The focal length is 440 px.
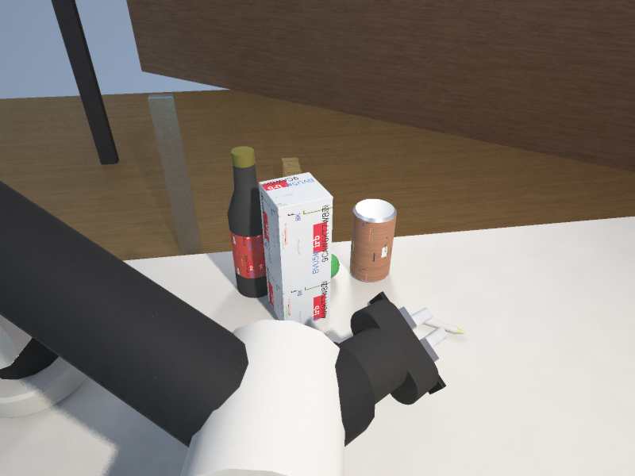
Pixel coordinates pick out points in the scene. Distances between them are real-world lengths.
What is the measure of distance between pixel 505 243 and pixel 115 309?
69.7cm

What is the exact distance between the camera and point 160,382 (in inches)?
11.17

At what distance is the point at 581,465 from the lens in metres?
0.464

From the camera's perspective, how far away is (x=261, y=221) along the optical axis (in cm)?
60.7

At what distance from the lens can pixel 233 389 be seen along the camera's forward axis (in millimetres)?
284

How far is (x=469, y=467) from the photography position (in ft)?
1.516

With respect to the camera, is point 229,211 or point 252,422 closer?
point 252,422

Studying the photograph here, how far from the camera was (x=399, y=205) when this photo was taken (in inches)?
106.41

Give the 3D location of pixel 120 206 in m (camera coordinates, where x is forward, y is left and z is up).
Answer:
(2.679, 1.209, 0.192)

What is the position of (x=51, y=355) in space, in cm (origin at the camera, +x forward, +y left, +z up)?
(52.6, 32.1, -14.1)

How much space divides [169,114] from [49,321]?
173.4cm

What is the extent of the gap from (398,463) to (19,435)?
0.421 m

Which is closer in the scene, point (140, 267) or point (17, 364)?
point (17, 364)

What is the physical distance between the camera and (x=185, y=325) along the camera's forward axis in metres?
0.304

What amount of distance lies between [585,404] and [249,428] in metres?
0.458

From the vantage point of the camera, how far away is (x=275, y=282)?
23.83 inches

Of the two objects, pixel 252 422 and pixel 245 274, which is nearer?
pixel 252 422
